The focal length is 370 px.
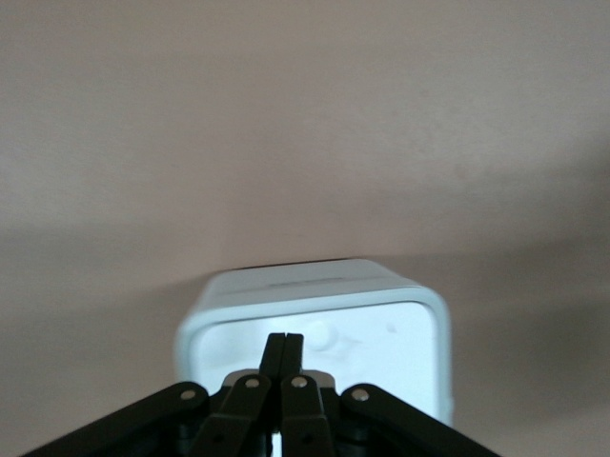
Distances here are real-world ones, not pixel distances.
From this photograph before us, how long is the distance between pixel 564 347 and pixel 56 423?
45.5 cm

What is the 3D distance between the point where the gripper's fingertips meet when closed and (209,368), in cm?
4.7

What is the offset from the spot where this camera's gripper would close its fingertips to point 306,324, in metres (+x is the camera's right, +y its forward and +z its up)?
(0.009, 0.033, 0.013)

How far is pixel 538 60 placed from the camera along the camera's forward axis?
0.314 m

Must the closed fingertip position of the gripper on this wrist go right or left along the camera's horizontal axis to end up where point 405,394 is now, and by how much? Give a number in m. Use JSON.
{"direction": "right", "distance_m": 0.067}

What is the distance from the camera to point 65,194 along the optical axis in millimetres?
278

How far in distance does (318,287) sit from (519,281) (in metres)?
0.223

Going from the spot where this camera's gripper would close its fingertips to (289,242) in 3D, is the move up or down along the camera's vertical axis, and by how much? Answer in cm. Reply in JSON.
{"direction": "up", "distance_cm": 5.4}

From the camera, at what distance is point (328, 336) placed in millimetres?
200

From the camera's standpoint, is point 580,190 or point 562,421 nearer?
point 580,190

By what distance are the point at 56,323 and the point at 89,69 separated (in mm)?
196

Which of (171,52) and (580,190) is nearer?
(171,52)

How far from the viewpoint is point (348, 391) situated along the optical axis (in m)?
0.113

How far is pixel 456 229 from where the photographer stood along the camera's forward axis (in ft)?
1.055

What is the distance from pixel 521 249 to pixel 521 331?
0.078 m

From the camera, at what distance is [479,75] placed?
309mm

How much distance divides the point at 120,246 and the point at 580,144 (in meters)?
0.403

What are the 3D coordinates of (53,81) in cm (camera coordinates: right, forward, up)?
(-18.6, 26.8, 11.1)

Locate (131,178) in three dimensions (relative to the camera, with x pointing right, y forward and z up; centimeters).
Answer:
(-13.6, 28.3, 4.2)

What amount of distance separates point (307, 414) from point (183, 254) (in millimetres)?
224

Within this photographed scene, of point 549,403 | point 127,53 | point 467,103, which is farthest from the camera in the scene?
point 549,403

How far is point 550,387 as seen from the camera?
1.160 feet

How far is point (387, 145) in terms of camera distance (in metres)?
0.305

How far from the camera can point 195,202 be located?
0.955ft

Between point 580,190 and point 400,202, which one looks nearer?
point 400,202

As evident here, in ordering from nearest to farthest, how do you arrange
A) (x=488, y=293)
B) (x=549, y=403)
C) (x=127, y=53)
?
(x=127, y=53), (x=488, y=293), (x=549, y=403)

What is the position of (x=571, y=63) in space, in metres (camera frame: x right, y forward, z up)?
(0.229, 0.318, 0.147)
